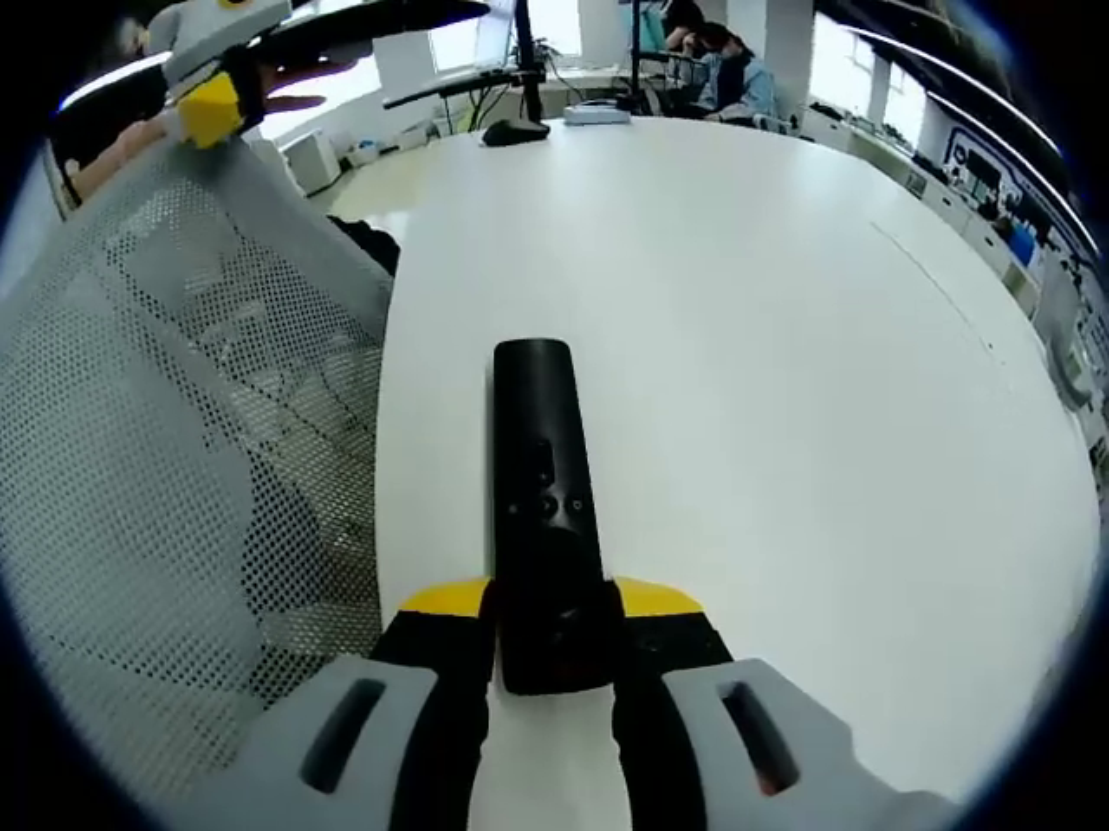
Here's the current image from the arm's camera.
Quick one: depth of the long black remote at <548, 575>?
4.3in
